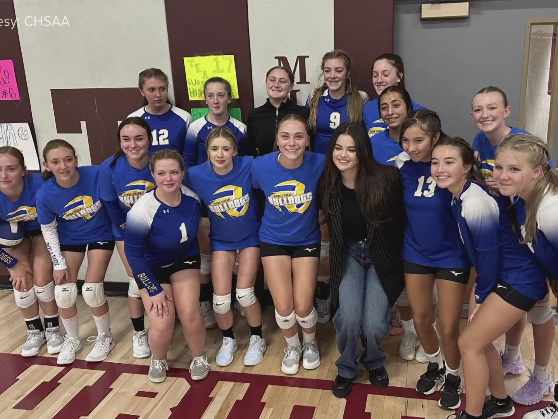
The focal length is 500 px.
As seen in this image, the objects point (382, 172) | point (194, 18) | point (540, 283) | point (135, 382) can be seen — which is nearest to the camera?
point (540, 283)

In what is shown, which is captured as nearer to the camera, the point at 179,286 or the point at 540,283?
the point at 540,283

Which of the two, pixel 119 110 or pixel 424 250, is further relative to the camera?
pixel 119 110

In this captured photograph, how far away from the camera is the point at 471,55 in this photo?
9.83 ft

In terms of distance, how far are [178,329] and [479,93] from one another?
2.30 metres

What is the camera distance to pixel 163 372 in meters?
2.73

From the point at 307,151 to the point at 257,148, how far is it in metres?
0.34

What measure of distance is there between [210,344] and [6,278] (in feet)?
6.57

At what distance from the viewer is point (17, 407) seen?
2.59 m

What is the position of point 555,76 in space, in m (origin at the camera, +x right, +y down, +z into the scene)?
(1.70, -0.82, 2.99)

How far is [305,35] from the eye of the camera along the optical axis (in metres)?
3.08

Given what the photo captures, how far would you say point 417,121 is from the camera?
2136 mm

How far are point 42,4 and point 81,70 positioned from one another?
475mm

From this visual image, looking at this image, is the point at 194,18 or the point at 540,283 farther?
the point at 194,18

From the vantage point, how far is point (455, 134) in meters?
3.16

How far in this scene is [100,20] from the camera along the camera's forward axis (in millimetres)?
3343

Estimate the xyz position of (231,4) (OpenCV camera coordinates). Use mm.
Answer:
(-292, -1273, 3143)

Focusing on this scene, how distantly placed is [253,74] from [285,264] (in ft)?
4.26

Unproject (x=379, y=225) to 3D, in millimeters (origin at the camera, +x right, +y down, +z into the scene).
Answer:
(471, 75, 2326)

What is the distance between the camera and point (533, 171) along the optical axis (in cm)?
174

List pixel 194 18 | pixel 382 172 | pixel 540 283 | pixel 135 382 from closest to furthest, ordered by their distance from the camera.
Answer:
pixel 540 283 → pixel 382 172 → pixel 135 382 → pixel 194 18

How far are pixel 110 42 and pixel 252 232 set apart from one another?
1.65 metres

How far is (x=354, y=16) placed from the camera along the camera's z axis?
2.99 m
